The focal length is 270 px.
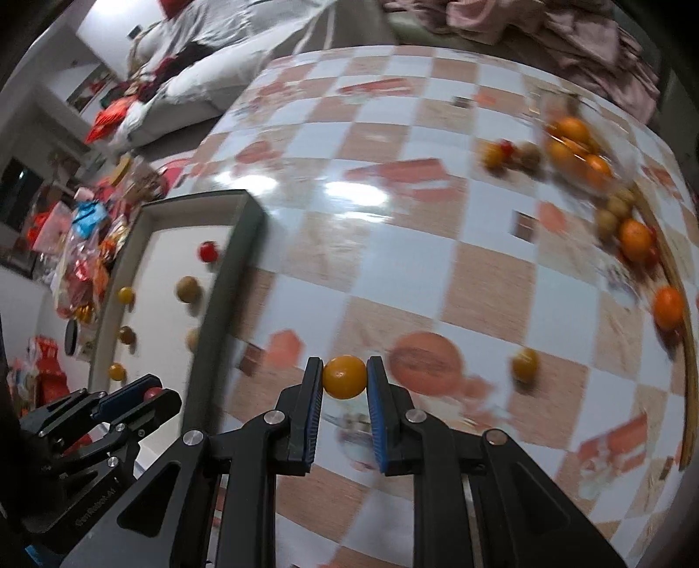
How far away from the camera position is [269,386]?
0.196 meters

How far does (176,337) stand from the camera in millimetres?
231

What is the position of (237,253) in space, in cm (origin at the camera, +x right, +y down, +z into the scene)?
(-9.1, -3.9, 21.7)

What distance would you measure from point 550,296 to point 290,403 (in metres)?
0.189

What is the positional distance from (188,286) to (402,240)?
192 millimetres

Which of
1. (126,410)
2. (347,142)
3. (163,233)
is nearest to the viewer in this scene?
(126,410)

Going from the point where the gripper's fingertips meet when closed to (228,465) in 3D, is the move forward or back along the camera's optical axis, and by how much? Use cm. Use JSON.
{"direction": "back", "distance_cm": 6.9}

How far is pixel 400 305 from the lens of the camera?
0.612ft

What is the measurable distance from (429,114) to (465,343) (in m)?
0.241

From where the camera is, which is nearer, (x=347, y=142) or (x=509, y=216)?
(x=509, y=216)

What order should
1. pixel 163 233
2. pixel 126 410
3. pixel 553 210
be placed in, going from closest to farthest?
pixel 126 410, pixel 553 210, pixel 163 233

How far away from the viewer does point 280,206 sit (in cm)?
24.3

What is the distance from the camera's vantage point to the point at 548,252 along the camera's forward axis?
0.163 meters

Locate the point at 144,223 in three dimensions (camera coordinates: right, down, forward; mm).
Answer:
(-276, -105, 289)

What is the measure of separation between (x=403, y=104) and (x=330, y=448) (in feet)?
1.145

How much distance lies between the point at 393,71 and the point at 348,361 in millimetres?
389

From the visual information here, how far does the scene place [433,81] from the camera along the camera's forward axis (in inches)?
9.80

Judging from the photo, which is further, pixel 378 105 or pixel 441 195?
pixel 378 105

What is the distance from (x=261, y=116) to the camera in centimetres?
31.4

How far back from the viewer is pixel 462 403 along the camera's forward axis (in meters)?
0.156

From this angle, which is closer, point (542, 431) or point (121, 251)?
point (542, 431)

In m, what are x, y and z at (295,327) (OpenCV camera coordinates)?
(-0.036, 0.022, 0.204)

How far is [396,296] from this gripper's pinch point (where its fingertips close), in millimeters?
80

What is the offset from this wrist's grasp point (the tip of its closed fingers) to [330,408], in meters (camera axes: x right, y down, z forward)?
(-0.010, 0.041, 0.050)

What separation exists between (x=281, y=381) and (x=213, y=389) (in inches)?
2.77

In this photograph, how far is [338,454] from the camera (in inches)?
6.60

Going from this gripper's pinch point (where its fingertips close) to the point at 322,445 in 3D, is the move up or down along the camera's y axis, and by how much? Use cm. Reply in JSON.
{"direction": "down", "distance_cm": 6.9}
